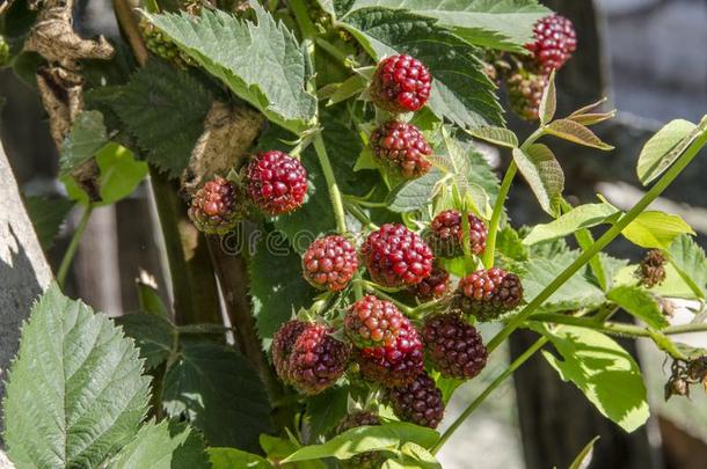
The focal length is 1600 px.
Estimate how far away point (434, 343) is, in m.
0.44
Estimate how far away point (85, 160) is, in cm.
53.9
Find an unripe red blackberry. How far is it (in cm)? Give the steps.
Location: (316, 359)
Endpoints: (305, 393), (328, 328)
Size in the image = sqrt((328 - 305)^2 + (393 - 328)^2) = 69 px
Real size ≈ 1.9 cm
Depth = focal length * real size / size in the image = 1600 * 1.9 / 69 = 44.1 cm
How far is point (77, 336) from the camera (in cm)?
44.2
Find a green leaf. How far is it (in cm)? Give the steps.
Location: (249, 60)
Endpoints: (147, 15), (315, 105)
Size in the image = sqrt((315 - 147)^2 + (105 - 15)^2) = 191 px
Real size ≈ 5.5 cm
Depth = focal length * real size / size in the image = 1600 * 5.5 / 191 = 46.1 cm
